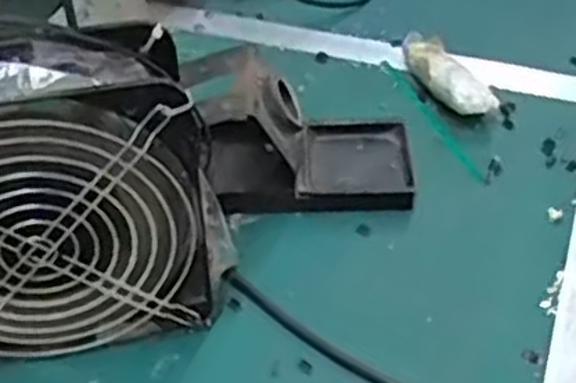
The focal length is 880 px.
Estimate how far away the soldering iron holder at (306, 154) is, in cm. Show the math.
Edges: (182, 65), (411, 208)
Actual span: about 15.5 cm
Span in pixels = sqrt((411 - 182)^2 + (208 - 65)^2) = 270 px
Depth = focal length * actual span / span in pixels = 880 * 15.5 / 270 = 50.5 cm
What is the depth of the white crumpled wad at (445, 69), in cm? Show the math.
Edges: (408, 34), (491, 112)
Actual span: about 7.7 cm
Span in pixels = sqrt((491 - 408)^2 + (112 - 34)^2) = 114 px
Depth = focal length * actual span / span in pixels = 880 * 7.7 / 114 = 59.4 cm
